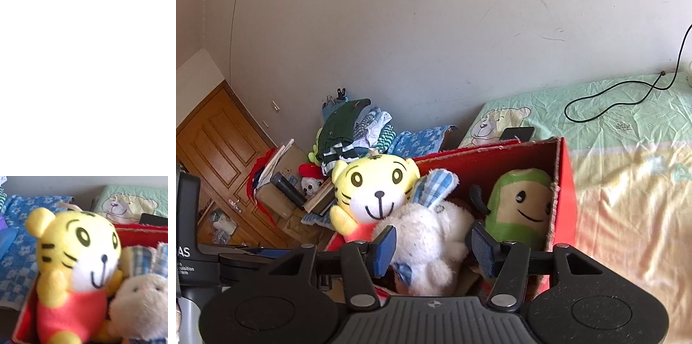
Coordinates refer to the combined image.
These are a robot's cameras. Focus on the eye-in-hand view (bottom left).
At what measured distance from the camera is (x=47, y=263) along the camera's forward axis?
19.8cm

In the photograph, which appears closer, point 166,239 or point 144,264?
point 144,264

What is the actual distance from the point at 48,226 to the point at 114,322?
4.60 inches

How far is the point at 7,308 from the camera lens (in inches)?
15.18

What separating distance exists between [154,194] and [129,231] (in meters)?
0.372

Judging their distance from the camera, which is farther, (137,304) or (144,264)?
(144,264)

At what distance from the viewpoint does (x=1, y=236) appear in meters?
0.508

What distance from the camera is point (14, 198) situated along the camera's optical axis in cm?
69.8

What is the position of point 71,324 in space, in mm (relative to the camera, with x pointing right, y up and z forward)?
(-12, -67, 208)

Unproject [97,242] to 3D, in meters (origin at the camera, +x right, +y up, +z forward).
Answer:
(0.014, 0.018, 0.213)

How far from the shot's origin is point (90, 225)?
21.7cm

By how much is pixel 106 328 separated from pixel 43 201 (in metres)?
0.516

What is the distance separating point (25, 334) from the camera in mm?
207

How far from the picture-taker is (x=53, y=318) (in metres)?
0.207

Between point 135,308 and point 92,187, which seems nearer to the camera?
point 135,308

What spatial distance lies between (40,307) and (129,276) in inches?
4.27

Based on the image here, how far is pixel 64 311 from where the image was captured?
0.207 metres
